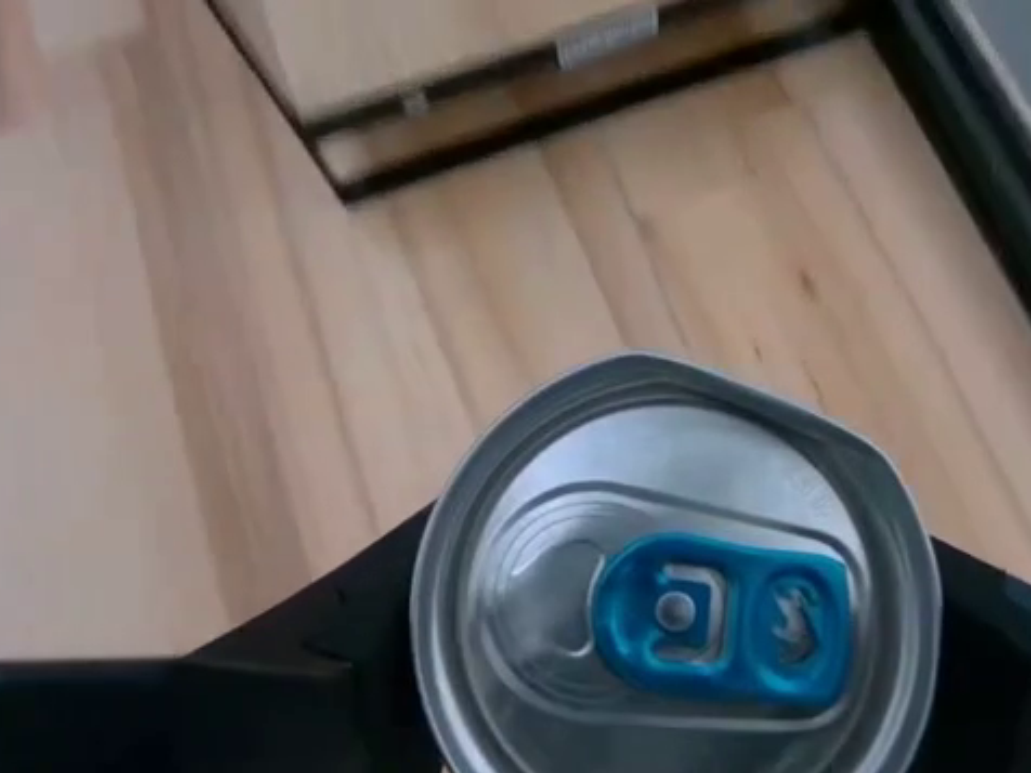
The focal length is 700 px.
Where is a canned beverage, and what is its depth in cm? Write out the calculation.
Pixel: (679, 585)
Edges: (416, 567), (934, 567)
Apparent size = 934 - 416 = 518 px
True size ≈ 5.4 cm
Distance from the camera = focal length * true size / apparent size = 700 * 5.4 / 518 = 7.3 cm
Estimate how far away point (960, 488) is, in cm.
22.5
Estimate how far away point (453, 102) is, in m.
0.22
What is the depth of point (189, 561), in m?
0.22
